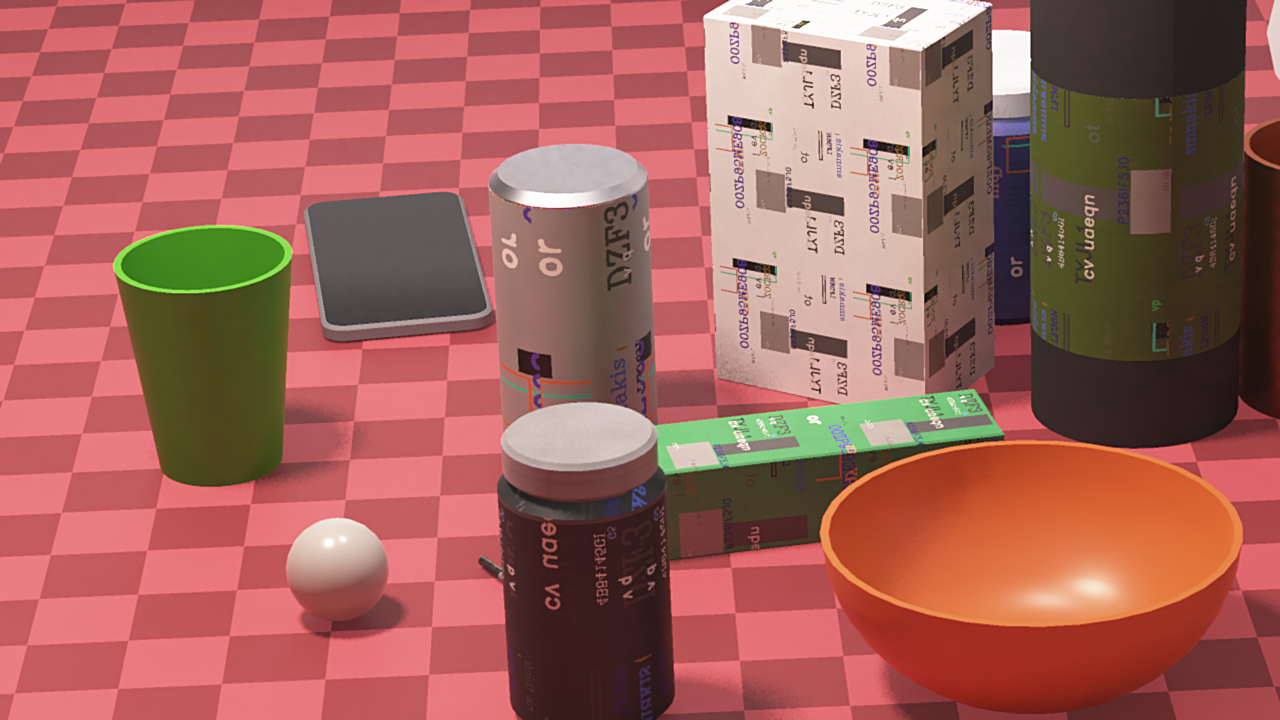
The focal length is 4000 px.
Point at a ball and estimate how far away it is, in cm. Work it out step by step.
Position in the image: (337, 569)
Opposite edges: (314, 615), (360, 524)
Span in pixels = √((360 − 314)² + (615 − 524)²) = 102 px
Real span ≈ 3.9 cm
Distance from the camera = focal length × real span / span in pixels = 4000 × 3.9 / 102 = 152.9 cm
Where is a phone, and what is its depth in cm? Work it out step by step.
Position in the image: (395, 267)
Opposite edges: (313, 274), (478, 259)
Span in pixels = √((478 − 313)² + (274 − 259)²) = 166 px
Real span ≈ 7.7 cm
Distance from the camera = focal length × real span / span in pixels = 4000 × 7.7 / 166 = 185.5 cm
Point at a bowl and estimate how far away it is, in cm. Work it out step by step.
Position in the image: (1031, 566)
Opposite edges: (828, 577), (1234, 577)
Span in pixels = 1234 − 828 = 406 px
Real span ≈ 14.6 cm
Distance from the camera = focal length × real span / span in pixels = 4000 × 14.6 / 406 = 143.8 cm
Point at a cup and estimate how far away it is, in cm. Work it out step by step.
Position in the image: (210, 348)
Opposite edges: (202, 226), (202, 486)
Span in pixels = 486 − 226 = 260 px
Real span ≈ 11.1 cm
Distance from the camera = focal length × real span / span in pixels = 4000 × 11.1 / 260 = 170.8 cm
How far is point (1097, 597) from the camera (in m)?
1.527
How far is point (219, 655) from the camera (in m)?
1.535
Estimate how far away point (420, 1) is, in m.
2.248
